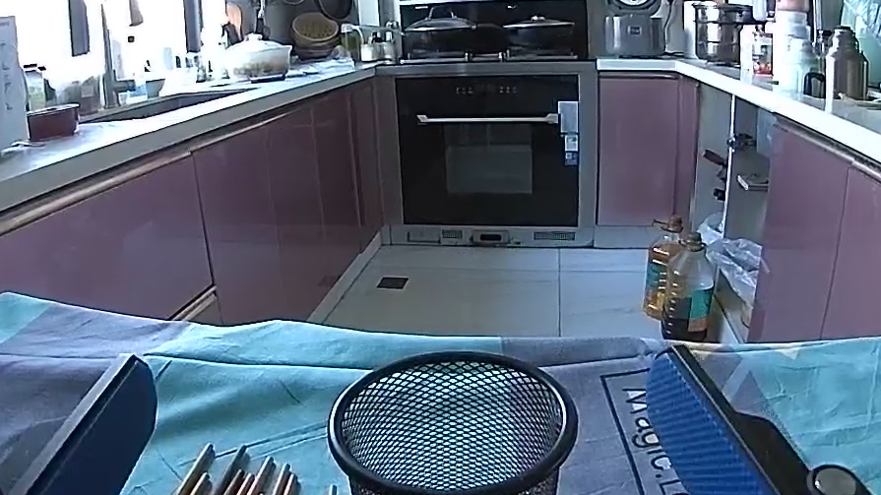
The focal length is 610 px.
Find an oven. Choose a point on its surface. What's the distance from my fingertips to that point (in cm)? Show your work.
Where the fingertips would meet: pixel (404, 360), depth ~ 12.9 cm
Oven: pixel (488, 151), depth ~ 242.0 cm
Ahead = object depth - fingertip depth = 242.0 - 12.9 = 229.1 cm
Right of the fingertips ~ 36.0 cm
Down from the fingertips ~ -20.7 cm
Straight-line distance = sqrt(ahead**2 + right**2 + down**2) = sqrt(229.1**2 + 36.0**2 + (-20.7)**2) = 232.8 cm
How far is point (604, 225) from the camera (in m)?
2.39
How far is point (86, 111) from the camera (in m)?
1.45
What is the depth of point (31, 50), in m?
1.47
